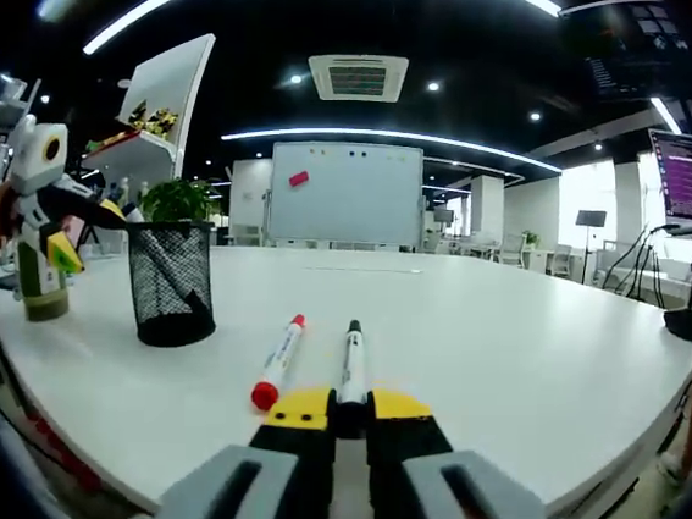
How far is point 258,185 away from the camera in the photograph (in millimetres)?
4935

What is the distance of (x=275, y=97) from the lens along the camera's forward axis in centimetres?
318.4

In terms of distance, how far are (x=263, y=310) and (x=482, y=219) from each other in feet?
21.636

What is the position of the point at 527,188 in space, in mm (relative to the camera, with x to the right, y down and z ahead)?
(4660, -1873, 5257)

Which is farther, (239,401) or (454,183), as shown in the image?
(454,183)

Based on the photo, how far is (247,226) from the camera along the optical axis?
3818mm

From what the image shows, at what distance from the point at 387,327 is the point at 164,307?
0.202 m

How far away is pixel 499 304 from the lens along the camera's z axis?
0.323 m

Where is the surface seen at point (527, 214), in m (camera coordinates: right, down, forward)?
(4.542, -1.173, 5.228)

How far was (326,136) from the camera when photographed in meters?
4.538

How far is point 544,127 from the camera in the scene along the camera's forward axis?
2.991m

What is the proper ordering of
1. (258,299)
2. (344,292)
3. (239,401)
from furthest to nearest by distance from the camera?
(344,292) → (258,299) → (239,401)

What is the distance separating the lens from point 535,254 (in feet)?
10.813

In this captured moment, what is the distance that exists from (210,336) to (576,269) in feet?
16.906

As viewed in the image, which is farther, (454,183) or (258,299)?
(454,183)

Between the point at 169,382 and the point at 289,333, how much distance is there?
3.95 inches

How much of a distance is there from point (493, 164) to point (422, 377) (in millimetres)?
6542

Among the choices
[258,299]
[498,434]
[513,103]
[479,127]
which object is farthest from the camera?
[479,127]

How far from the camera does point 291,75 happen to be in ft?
8.813

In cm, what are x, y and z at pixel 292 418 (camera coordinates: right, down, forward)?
(-1.9, 5.3, 7.4)

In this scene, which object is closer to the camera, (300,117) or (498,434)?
(498,434)

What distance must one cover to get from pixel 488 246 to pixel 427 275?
3.828m

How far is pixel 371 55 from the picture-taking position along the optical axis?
5.962 feet
